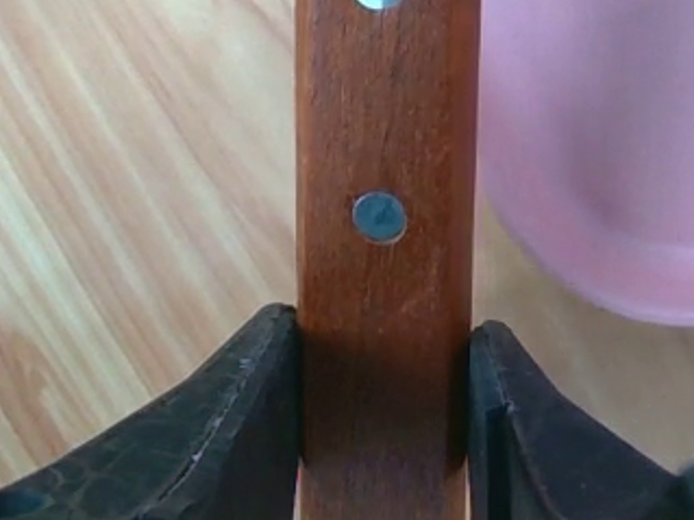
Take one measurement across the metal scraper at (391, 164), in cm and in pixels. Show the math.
Actual size ≈ 2.3 cm
Edge pixels: (299, 164), (473, 164)
Size in the image = 473 - 299 = 174 px
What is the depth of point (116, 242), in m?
0.211
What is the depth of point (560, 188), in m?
0.165
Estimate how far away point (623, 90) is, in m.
0.156
